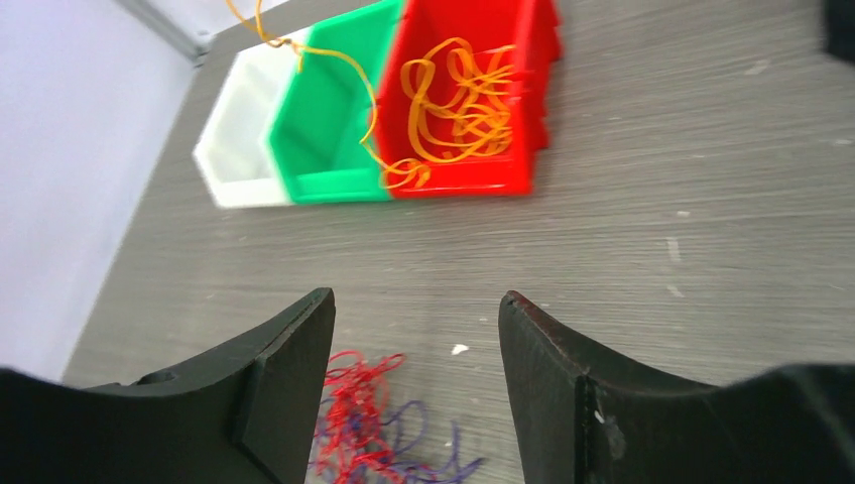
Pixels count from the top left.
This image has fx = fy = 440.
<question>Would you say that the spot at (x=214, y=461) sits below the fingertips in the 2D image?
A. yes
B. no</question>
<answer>A. yes</answer>
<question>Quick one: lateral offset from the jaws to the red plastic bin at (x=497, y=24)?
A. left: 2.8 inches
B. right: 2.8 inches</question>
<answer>B. right: 2.8 inches</answer>
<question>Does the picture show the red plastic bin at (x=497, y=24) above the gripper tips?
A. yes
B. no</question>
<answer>A. yes</answer>
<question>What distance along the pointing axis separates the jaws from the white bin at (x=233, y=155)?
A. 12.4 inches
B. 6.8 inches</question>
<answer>A. 12.4 inches</answer>
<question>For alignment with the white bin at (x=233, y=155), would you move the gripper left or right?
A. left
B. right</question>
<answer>A. left</answer>
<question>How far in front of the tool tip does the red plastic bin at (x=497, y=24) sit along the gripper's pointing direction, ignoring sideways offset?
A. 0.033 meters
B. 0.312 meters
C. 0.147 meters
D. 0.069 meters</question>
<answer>B. 0.312 meters</answer>
